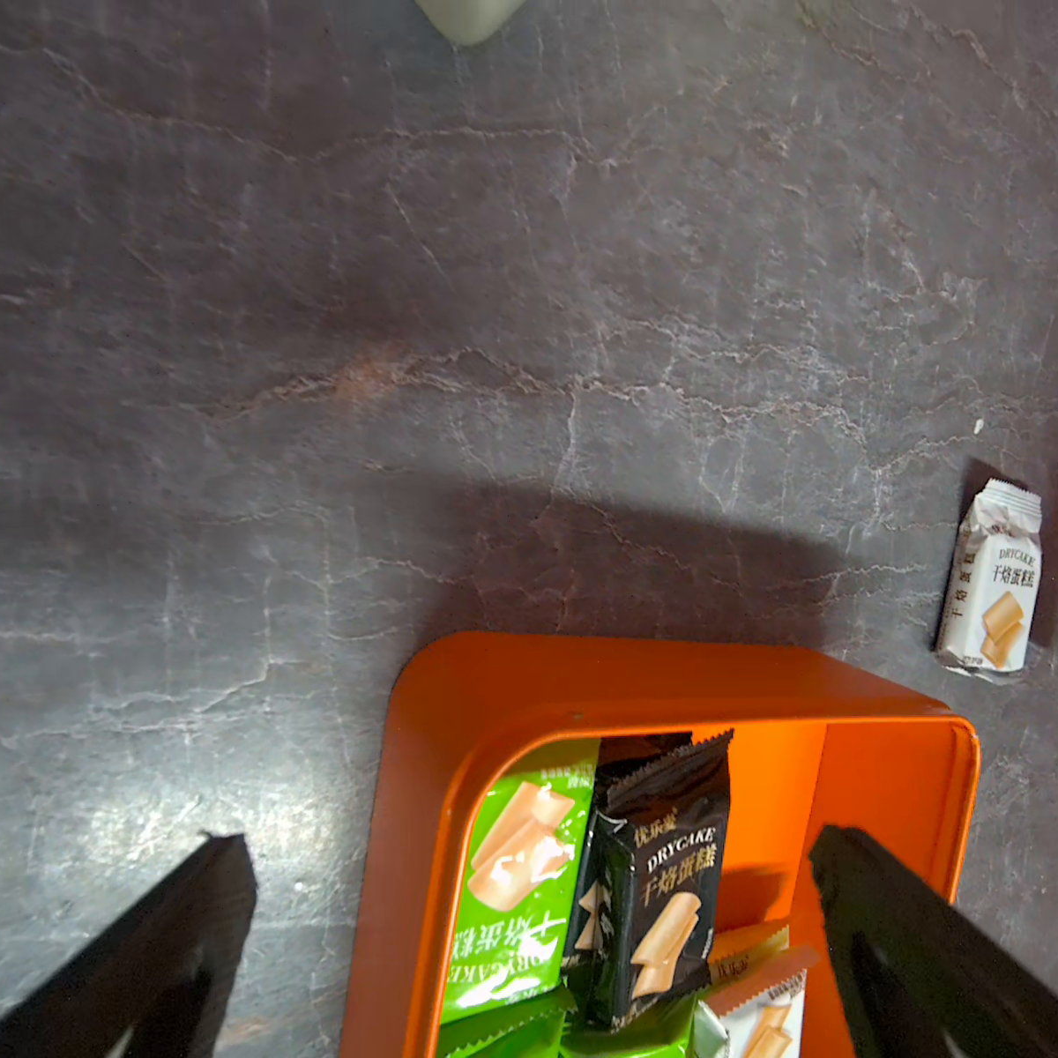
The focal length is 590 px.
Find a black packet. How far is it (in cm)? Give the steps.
Position in the image: (661, 821)
Edges: (651, 1006), (666, 756)
Span in pixels = √((666 − 651)² + (1006 − 756)²) = 250 px
Actual span ≈ 7.5 cm
Distance from the camera = focal length × actual span / span in pixels = 590 × 7.5 / 250 = 17.7 cm
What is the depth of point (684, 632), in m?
0.213
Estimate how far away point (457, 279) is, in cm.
16.1
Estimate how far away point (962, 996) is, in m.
0.064
